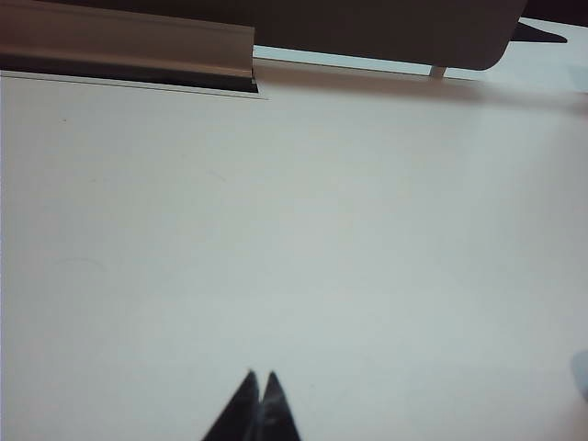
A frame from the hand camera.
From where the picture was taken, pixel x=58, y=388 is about 20 cm away.
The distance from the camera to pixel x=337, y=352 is 24 cm.
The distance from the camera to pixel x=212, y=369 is 22 cm.
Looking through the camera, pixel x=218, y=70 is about 57 cm away.
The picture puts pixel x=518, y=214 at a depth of 40 cm.
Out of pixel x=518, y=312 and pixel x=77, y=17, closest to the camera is pixel x=518, y=312.
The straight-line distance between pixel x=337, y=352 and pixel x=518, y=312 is 14 cm.
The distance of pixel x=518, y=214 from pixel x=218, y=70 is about 42 cm.
